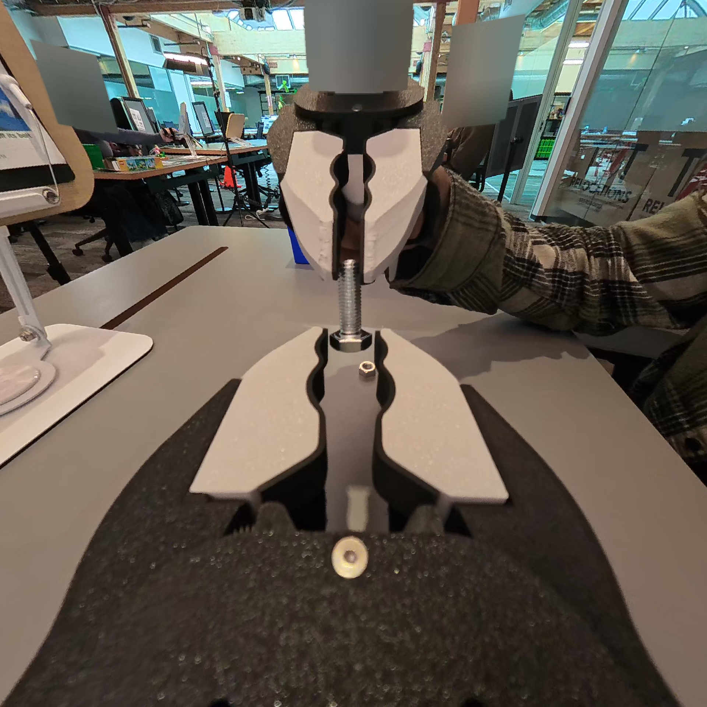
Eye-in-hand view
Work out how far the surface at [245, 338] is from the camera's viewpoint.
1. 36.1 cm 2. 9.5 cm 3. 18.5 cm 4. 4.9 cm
1
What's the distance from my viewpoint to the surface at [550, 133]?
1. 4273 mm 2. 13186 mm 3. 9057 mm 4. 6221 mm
1
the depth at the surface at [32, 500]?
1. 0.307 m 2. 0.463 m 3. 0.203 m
3
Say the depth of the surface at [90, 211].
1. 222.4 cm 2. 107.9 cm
1
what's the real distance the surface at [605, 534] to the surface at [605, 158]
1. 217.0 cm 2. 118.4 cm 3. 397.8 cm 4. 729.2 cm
3
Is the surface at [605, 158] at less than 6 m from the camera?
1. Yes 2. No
1
